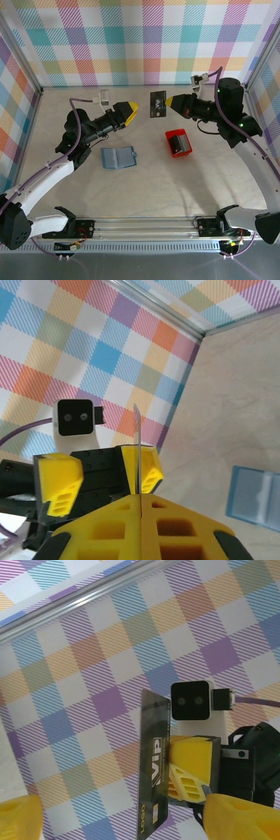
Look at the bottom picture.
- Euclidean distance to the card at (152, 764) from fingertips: 64 mm
